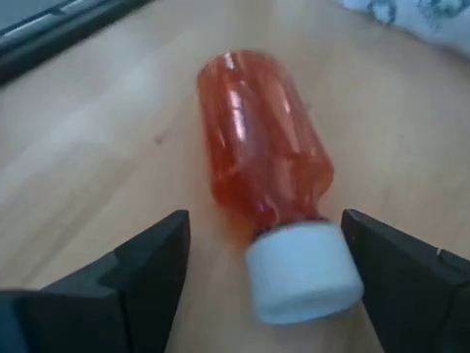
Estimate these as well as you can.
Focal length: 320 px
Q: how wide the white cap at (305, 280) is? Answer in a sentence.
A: It measures about 27 millimeters.
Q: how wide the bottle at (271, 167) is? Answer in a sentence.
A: It measures about 40 millimeters.
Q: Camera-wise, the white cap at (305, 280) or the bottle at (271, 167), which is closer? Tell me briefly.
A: the white cap
